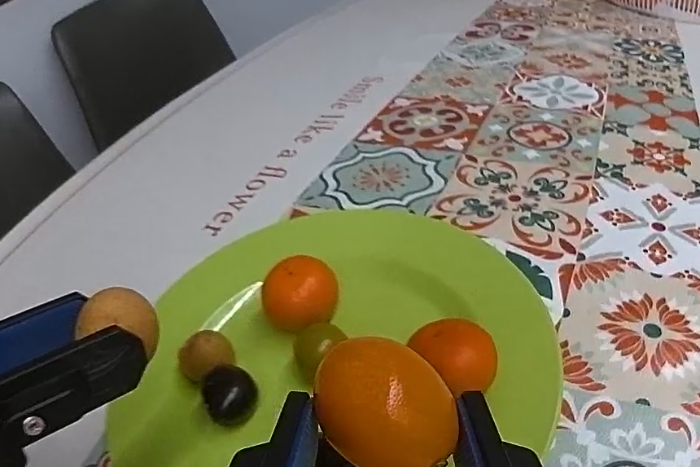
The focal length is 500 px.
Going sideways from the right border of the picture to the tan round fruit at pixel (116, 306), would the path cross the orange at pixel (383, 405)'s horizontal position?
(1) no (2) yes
(2)
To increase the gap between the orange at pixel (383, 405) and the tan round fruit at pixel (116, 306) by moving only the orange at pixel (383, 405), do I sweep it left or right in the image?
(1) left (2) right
(2)
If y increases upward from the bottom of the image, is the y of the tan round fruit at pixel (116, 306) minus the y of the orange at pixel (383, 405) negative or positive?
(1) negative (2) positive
(2)
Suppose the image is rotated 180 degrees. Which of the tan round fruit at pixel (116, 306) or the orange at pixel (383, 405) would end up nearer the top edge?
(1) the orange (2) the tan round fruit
(1)
